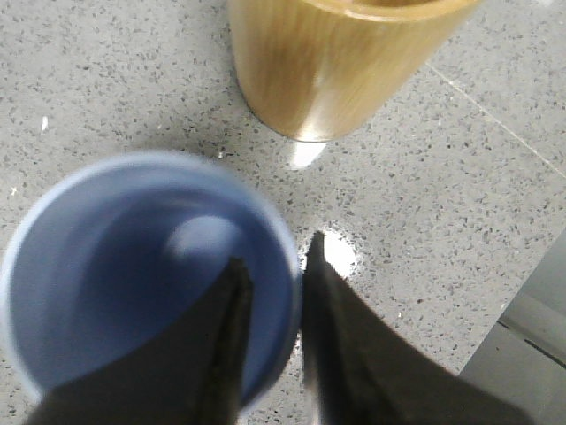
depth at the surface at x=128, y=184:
0.13 m
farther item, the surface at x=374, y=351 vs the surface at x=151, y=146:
the surface at x=151, y=146
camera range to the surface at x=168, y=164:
0.12 m
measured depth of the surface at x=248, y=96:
0.21 m
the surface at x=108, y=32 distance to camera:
0.23 m
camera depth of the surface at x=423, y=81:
0.23 m
